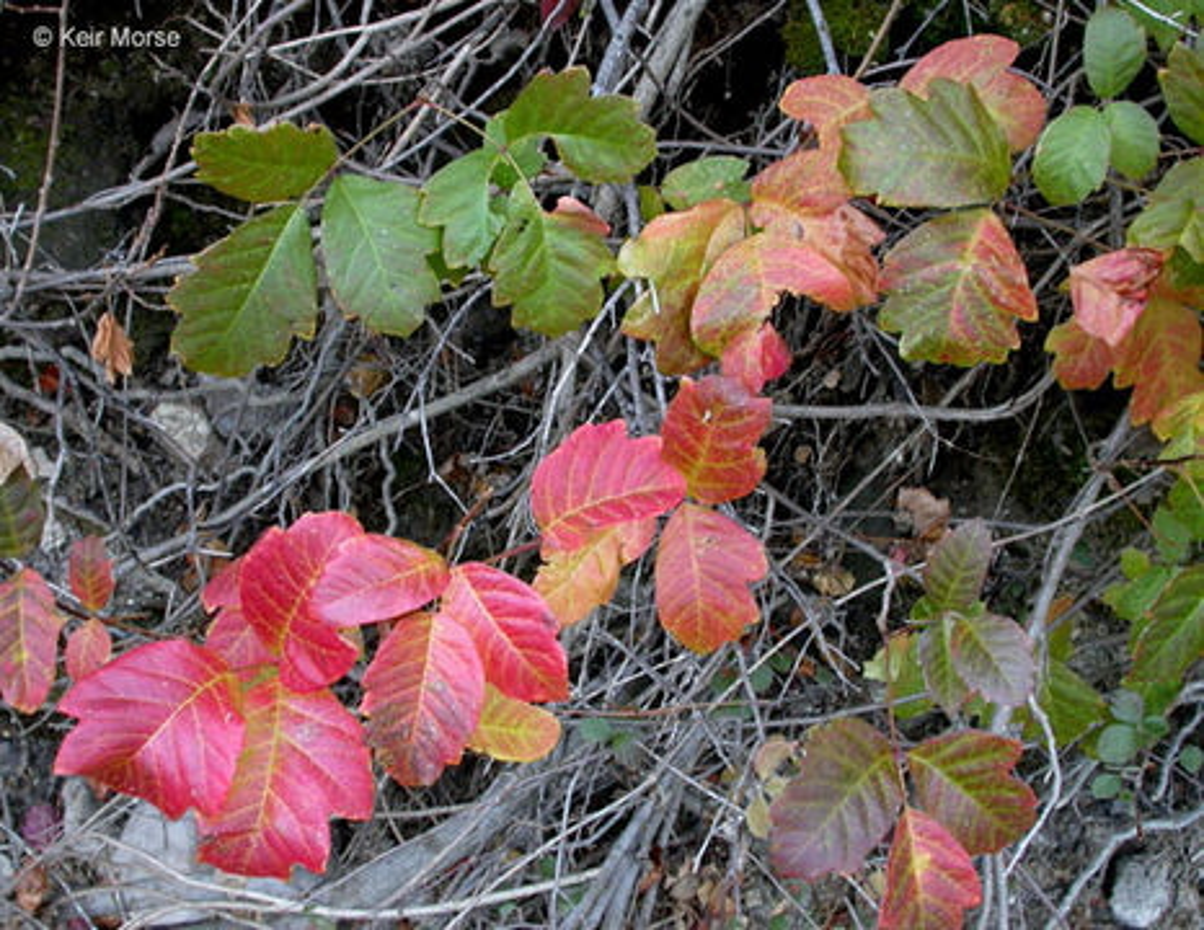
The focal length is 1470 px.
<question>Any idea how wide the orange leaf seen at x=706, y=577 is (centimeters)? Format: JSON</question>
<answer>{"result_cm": 3.2}</answer>
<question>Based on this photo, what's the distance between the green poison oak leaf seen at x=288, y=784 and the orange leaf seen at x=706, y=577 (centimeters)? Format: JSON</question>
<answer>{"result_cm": 14.0}</answer>
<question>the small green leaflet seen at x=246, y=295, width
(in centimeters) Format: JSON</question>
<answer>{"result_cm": 4.6}</answer>
